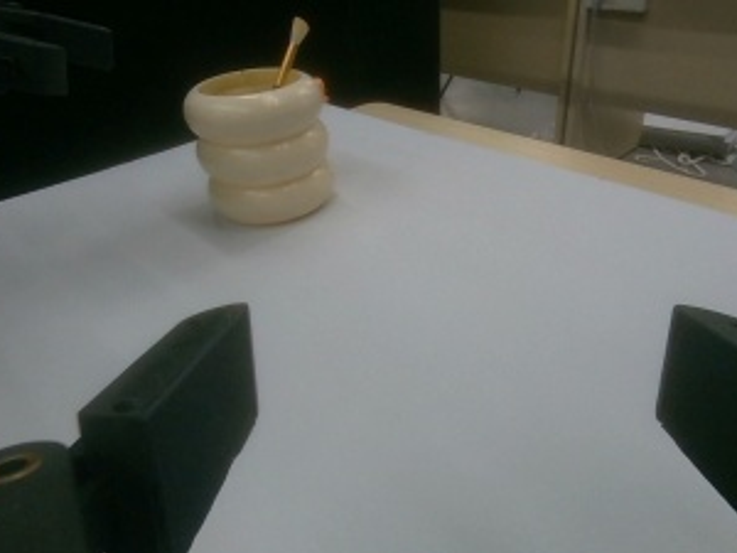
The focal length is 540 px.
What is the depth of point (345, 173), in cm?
49.2
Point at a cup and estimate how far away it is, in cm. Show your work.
Pixel: (254, 121)
Endpoints: (196, 153), (328, 139)
Apparent size = sqrt((328 - 196)^2 + (153 - 139)^2) = 133 px
Actual size ≈ 9.8 cm
Depth = focal length * actual size / apparent size = 540 * 9.8 / 133 = 39.8 cm
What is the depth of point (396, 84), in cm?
143.5
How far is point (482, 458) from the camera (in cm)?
23.5
